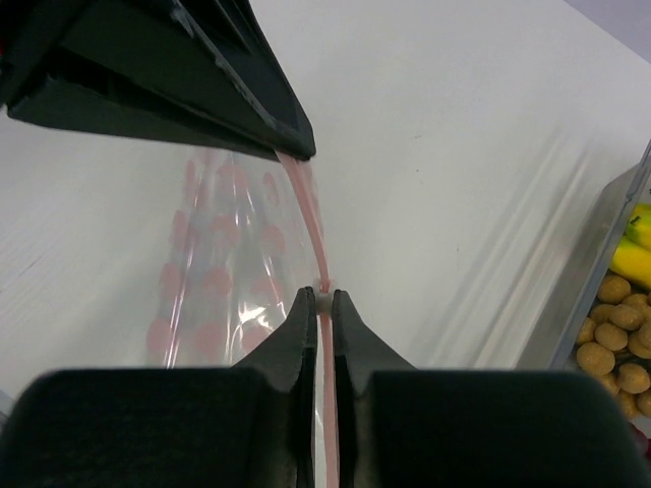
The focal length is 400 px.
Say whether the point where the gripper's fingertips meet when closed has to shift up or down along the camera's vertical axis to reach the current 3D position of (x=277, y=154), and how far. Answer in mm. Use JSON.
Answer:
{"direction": "up", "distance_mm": 50}

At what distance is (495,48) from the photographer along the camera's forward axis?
46.8 centimetres

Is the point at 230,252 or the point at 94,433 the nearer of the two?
the point at 94,433

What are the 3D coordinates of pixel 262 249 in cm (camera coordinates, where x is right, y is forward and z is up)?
(-5.8, 35.0, -0.1)

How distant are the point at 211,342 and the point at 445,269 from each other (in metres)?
0.220

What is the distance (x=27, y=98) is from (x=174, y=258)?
0.850 feet

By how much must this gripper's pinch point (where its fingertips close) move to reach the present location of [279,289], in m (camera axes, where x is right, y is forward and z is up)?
(-0.042, 0.195, -0.016)

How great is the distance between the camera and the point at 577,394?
1.30 inches

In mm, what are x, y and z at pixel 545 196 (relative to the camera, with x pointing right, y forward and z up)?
(232, 424, 55)

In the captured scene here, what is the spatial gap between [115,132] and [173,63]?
33mm

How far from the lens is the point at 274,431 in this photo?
51 millimetres

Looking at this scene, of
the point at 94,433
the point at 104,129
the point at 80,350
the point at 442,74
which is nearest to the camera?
the point at 94,433

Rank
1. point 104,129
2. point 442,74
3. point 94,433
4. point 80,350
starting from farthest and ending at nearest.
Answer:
point 442,74 > point 80,350 > point 104,129 > point 94,433

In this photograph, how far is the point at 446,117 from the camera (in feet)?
1.401

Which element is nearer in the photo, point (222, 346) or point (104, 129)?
point (104, 129)

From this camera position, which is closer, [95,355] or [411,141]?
[95,355]

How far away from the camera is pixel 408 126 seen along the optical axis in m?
0.414

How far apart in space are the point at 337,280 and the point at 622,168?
0.368 meters

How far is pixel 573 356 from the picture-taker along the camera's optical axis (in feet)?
1.207

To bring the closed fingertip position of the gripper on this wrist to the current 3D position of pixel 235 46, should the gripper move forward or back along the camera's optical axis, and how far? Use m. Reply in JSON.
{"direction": "back", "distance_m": 0.044}

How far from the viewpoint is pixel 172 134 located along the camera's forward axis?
0.109 meters

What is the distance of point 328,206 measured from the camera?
37.2 cm

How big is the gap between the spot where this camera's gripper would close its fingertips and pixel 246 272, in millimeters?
205

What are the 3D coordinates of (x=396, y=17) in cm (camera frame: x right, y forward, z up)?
(7.6, 45.1, 26.4)

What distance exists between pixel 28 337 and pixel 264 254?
0.619 ft

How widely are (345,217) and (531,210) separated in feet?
0.663

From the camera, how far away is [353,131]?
15.75 inches
